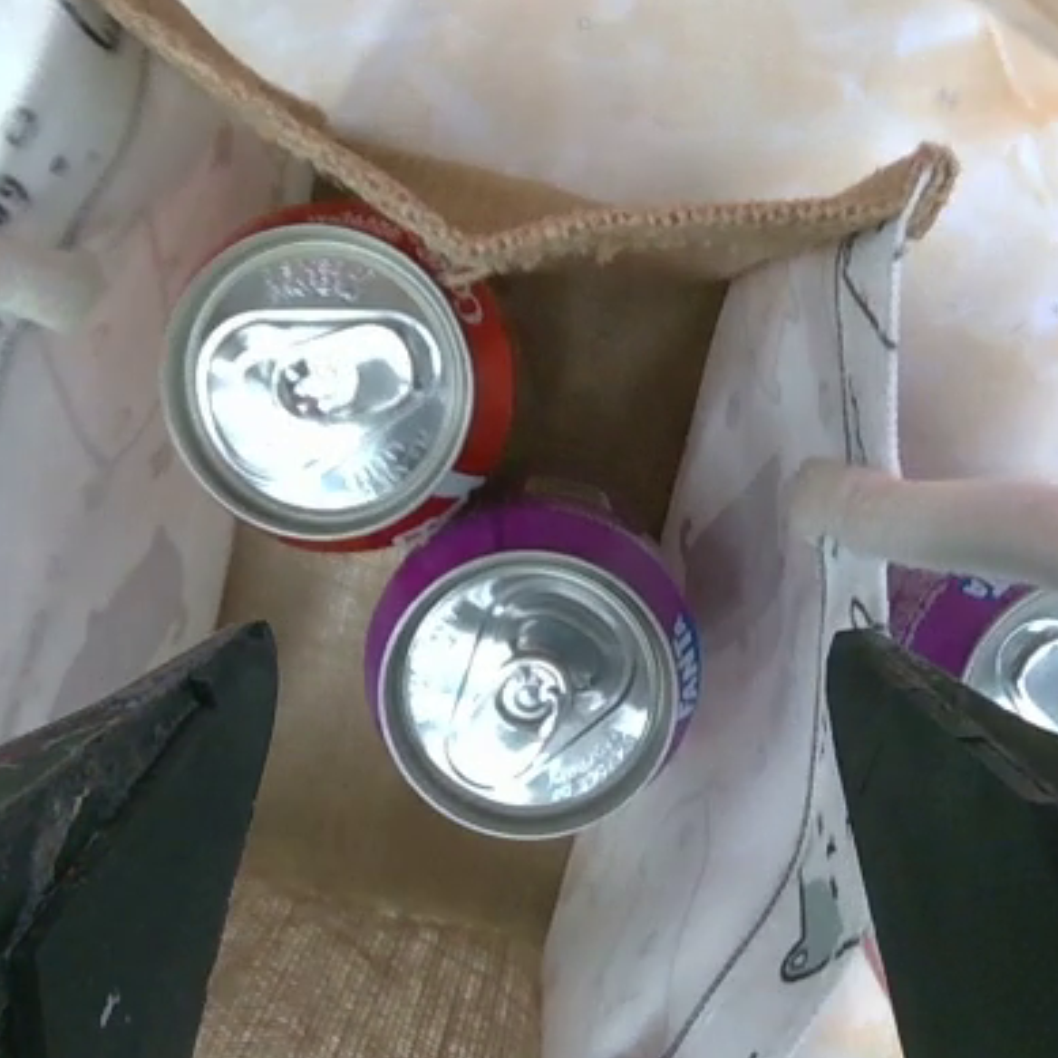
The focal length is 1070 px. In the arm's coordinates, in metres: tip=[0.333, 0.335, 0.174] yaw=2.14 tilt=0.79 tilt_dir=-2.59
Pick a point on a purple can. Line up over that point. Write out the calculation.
Purple can: at (531, 643)
Going straight down, the gripper lands at: (552, 595)
Offset right in the picture ≈ -0.004 m
Offset up in the picture ≈ -0.010 m
Picture right, in the arm's axes = (cos(yaw), sin(yaw)) = (cos(2.14), sin(2.14)) = (-0.539, 0.842)
Picture up, in the arm's axes = (-sin(yaw), cos(yaw)) = (-0.842, -0.539)
Move = offset right × picture right + offset up × picture up = -0.004 × (-0.539, 0.842) + (-0.010) × (-0.842, -0.539) = (0.011, 0.002) m
Goal = tip + move = (0.333, 0.335) + (0.011, 0.002) = (0.344, 0.337) m
Distance to move = √(0.011² + 0.002²) = 0.011 m
Lined up already (within 0.02 m)? 0.011 < 0.02, so yes
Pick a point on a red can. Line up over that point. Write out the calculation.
Red can: at (338, 382)
Going straight down, the gripper lands at: (552, 595)
Offset right in the picture ≈ -0.037 m
Offset up in the picture ≈ 0.037 m
Picture right, in the arm's axes = (cos(yaw), sin(yaw)) = (cos(2.14), sin(2.14)) = (-0.539, 0.842)
Picture up, in the arm's axes = (-sin(yaw), cos(yaw)) = (-0.842, -0.539)
Move = offset right × picture right + offset up × picture up = -0.037 × (-0.539, 0.842) + 0.037 × (-0.842, -0.539) = (-0.011, -0.051) m
Goal = tip + move = (0.333, 0.335) + (-0.011, -0.051) = (0.322, 0.284) m
Distance to move = √((-0.011)² + (-0.051)²) = 0.052 m
Lined up already (within 0.02 m)? 0.052 ≥ 0.02, so no
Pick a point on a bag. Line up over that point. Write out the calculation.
Bag: at (439, 983)
Going straight down, the gripper lands at: (552, 595)
Offset right in the picture ≈ -0.026 m
Offset up in the picture ≈ -0.106 m
Picture right, in the arm's axes = (cos(yaw), sin(yaw)) = (cos(2.14), sin(2.14)) = (-0.539, 0.842)
Picture up, in the arm's axes = (-sin(yaw), cos(yaw)) = (-0.842, -0.539)
Move = offset right × picture right + offset up × picture up = -0.026 × (-0.539, 0.842) + (-0.106) × (-0.842, -0.539) = (0.103, 0.035) m
Goal = tip + move = (0.333, 0.335) + (0.103, 0.035) = (0.436, 0.370) m
Distance to move = √(0.103² + 0.035²) = 0.109 m
Lined up already (within 0.02 m)? 0.109 ≥ 0.02, so no
